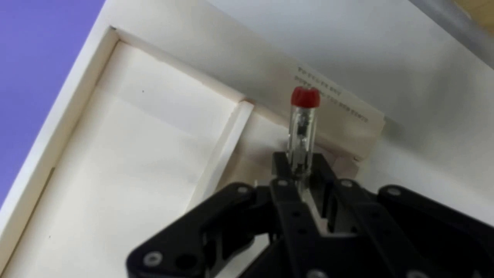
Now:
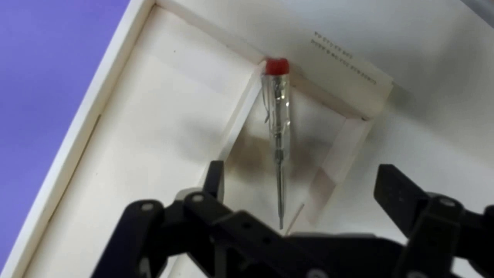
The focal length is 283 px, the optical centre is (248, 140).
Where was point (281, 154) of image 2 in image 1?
hidden
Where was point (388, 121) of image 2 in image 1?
[381, 156]
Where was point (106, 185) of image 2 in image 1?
[62, 246]
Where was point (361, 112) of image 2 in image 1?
[353, 152]
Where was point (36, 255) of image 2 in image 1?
out of view
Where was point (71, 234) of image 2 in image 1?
out of view
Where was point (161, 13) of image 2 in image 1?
[127, 49]
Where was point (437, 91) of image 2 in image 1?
[430, 123]
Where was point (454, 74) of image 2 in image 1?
[445, 105]
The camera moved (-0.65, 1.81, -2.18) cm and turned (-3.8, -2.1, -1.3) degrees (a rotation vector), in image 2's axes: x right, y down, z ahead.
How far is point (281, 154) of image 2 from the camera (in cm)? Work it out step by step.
Match in image 1: hidden, so can't triangulate
Depth ≈ 22.7 cm
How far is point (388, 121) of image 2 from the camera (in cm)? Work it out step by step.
Match in image 1: (381, 156)
Lens distortion: small
With the camera's turn undone = (381, 156) rotated by (3.8, 2.1, 1.3) degrees = (393, 141)
Shift in y = 141 - 121 = 20 px
Pixels from centre = 141 - 140 = 1 px
Depth = (focal length · move down - pixels from centre · move ahead) / shift = (283 · 1.81 - 1 · (-2.18)) / 20 = (512.23 - (-2.18)) / 20 = 514.41 / 20 = 25.7 cm
